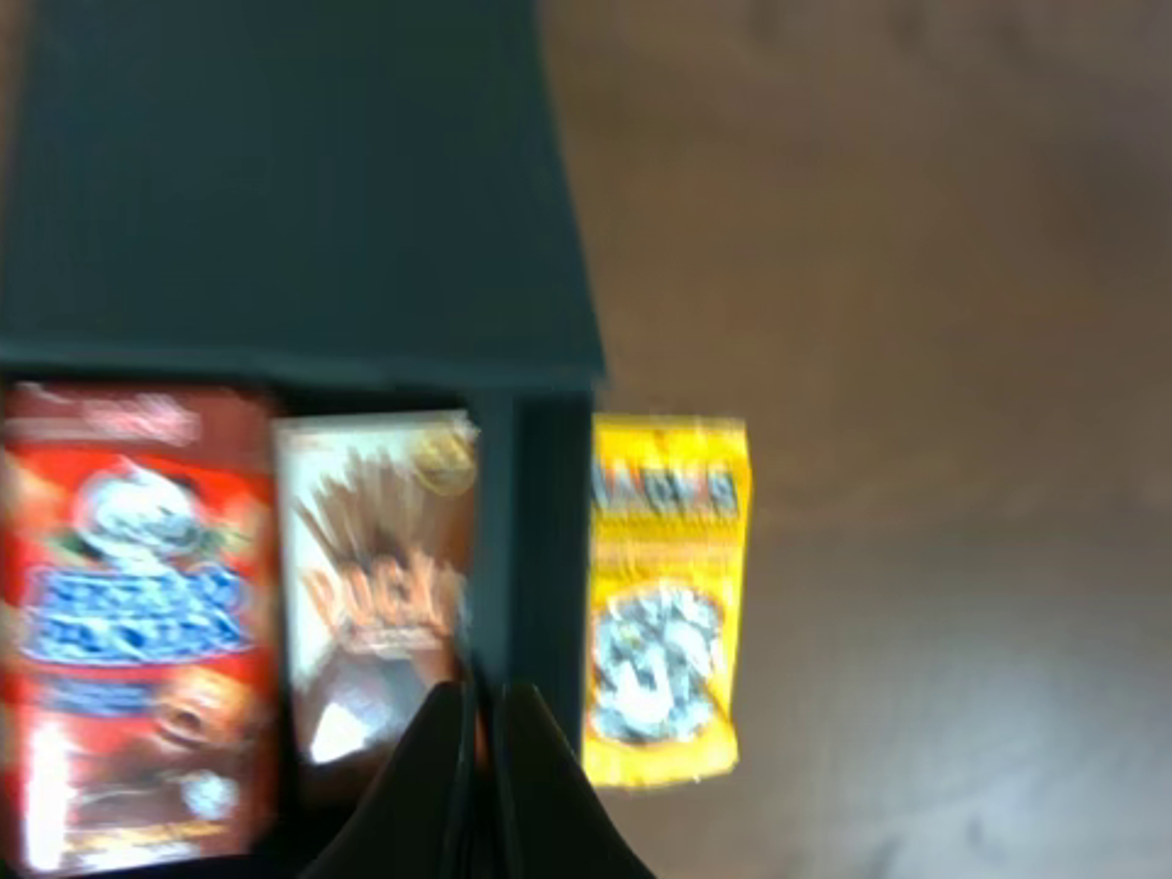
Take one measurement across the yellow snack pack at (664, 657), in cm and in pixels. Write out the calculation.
Physical span ~ 17.1 cm
Opposite edges: (660, 786), (674, 420)
Apparent span = sqrt((674 - 660)**2 + (786 - 420)**2) = 366 px
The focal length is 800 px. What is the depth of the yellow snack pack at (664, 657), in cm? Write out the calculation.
Depth = focal length * physical span / apparent span = 800 * 17.1 / 366 = 37.4 cm
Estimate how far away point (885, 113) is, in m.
0.418
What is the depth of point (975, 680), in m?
0.458
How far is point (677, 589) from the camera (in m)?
0.364
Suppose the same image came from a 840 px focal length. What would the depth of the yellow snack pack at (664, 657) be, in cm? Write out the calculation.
Depth = focal length * physical span / apparent span = 840 * 17.1 / 366 = 39.2 cm
